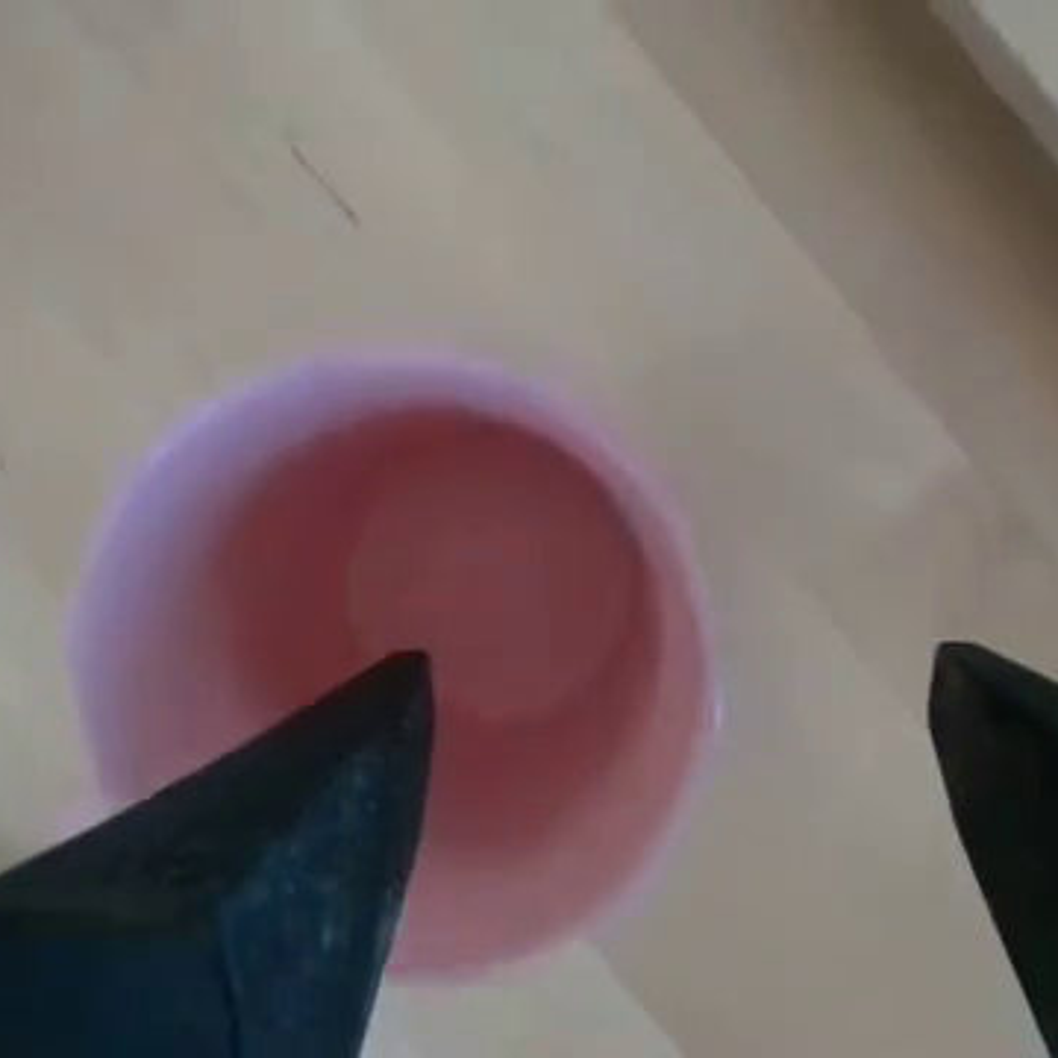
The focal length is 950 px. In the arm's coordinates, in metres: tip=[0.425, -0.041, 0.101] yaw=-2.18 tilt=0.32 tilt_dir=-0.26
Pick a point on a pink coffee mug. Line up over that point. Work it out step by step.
Pink coffee mug: pixel (383, 509)
Going straight down, the gripper lands at: (694, 585)
Offset right in the image: about -0.067 m
Offset up in the image: about 0.017 m
Image right, in the arm's axes = (cos(yaw), sin(yaw)) = (cos(-2.18), sin(-2.18)) = (-0.572, -0.820)
Image up, in the arm's axes = (-sin(yaw), cos(yaw)) = (0.820, -0.572)
Move = offset right * image right + offset up * image up = -0.067 * (-0.572, -0.820) + 0.017 * (0.820, -0.572) = (0.052, 0.045) m
Target = tip + move = (0.425, -0.041) + (0.052, 0.045) = (0.477, 0.004) m
Length of the move = sqrt(0.052^2 + 0.045^2) = 0.069 m
Lined up already (within 0.02 m)? 0.069 >= 0.02, so no
